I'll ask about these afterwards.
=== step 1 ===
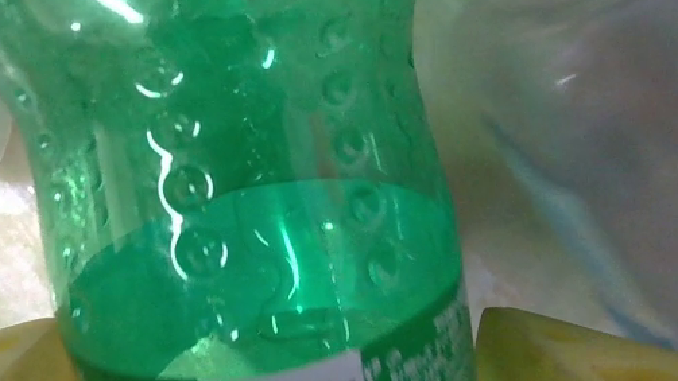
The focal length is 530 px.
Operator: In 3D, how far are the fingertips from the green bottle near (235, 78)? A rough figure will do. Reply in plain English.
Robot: Distance from the claw tips to the green bottle near (235, 78) is estimated at 48 millimetres.
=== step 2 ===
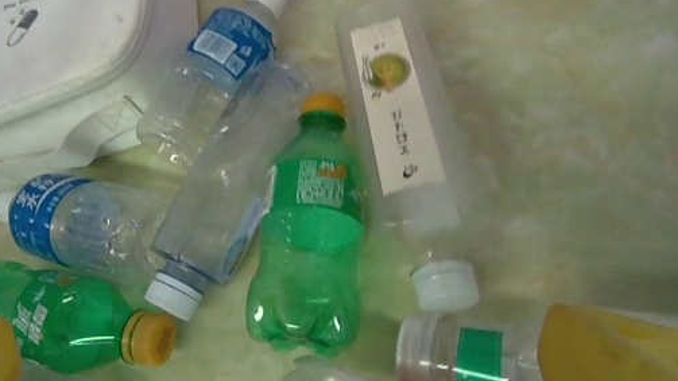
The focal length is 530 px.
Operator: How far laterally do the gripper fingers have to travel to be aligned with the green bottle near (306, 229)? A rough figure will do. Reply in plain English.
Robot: The left-right offset of the green bottle near (306, 229) with respect to the end effector is 20 millimetres right.
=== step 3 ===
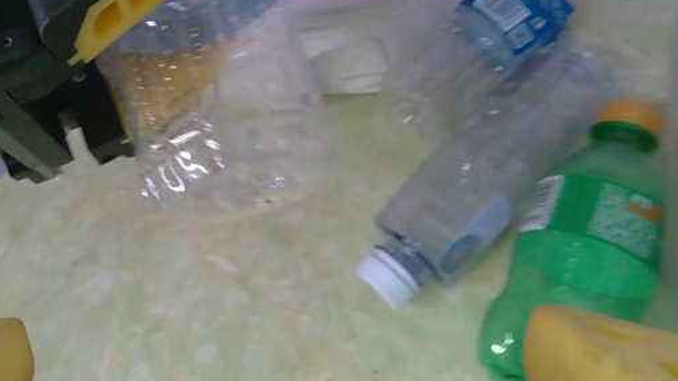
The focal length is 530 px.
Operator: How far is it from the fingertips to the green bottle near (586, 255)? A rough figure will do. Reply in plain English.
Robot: Measured from the fingertips, the green bottle near (586, 255) is 191 millimetres away.
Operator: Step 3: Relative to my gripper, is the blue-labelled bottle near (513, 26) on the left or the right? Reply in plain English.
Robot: The lateral correction needed for the blue-labelled bottle near (513, 26) is to the right.
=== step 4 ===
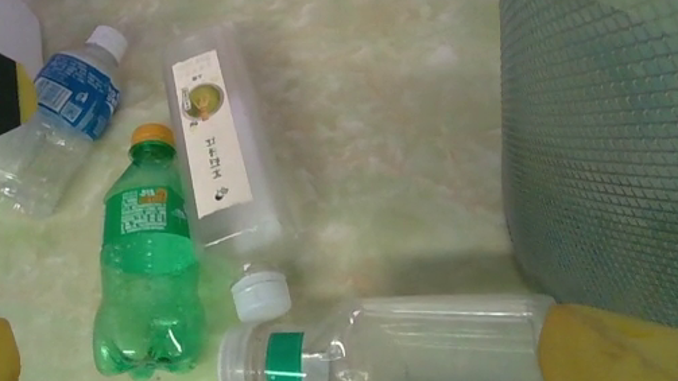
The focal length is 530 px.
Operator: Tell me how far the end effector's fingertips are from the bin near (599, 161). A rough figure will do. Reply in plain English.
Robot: From the end effector fingertips to the bin near (599, 161) it is 103 millimetres.
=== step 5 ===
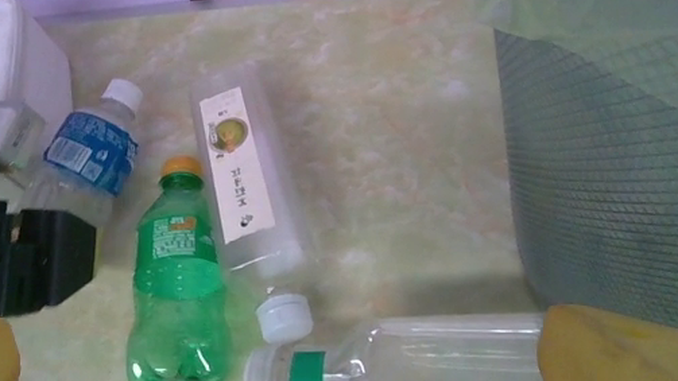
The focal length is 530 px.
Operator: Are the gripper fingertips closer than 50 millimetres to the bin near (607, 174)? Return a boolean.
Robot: false
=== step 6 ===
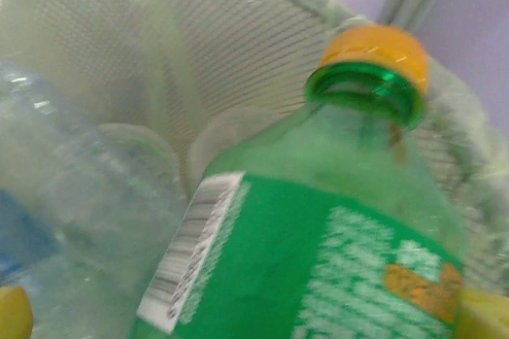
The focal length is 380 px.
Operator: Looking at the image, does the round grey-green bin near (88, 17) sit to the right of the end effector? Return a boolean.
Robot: false
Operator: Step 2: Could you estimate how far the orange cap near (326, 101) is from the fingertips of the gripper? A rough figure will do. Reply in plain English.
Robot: The distance from the fingertips to the orange cap near (326, 101) is 261 millimetres.
